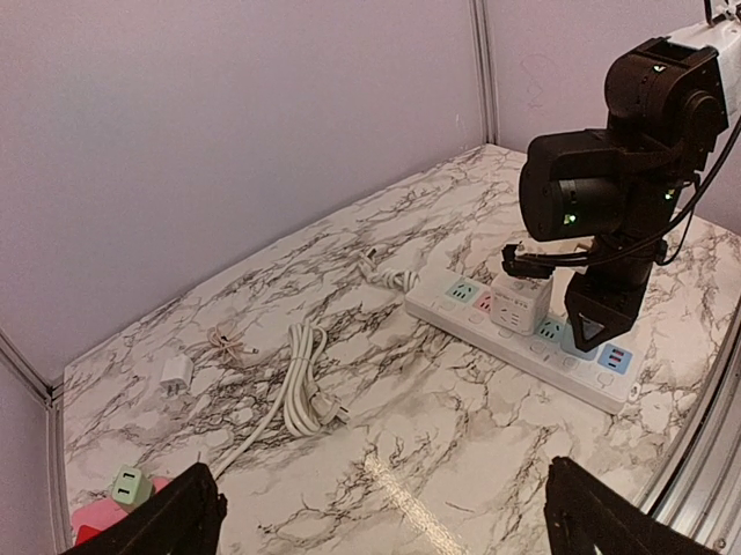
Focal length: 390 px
Right now, the white plug seen at (521, 301) is 33 cm from the gripper tips.
